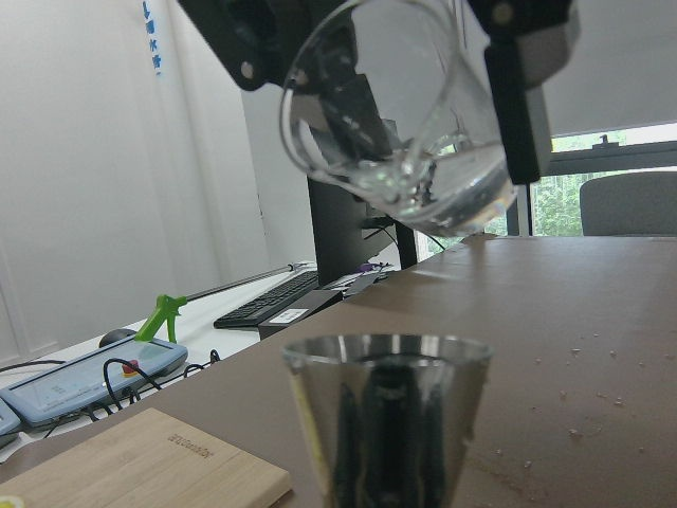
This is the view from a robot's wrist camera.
the point at (657, 411) depth	466mm
Euclidean distance the point at (343, 158) to the point at (38, 37)	2695mm
the point at (130, 214) / the point at (657, 411) distance	2575mm
the point at (38, 37) depth	2234mm
camera range to the point at (121, 314)	2571mm
lens-to-point at (130, 214) distance	2594mm
distance the point at (646, 318) to the point at (340, 266)	538mm
the point at (646, 318) or the point at (343, 158) farther away	the point at (646, 318)
